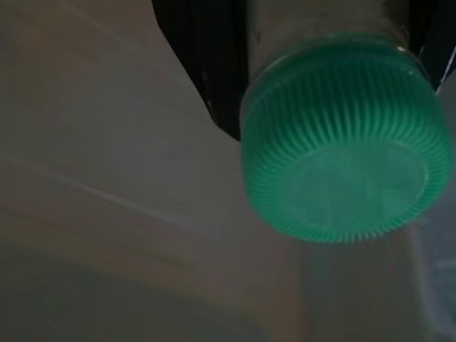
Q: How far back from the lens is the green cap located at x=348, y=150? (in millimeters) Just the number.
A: 65
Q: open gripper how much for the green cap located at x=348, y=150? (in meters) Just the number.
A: 0.030
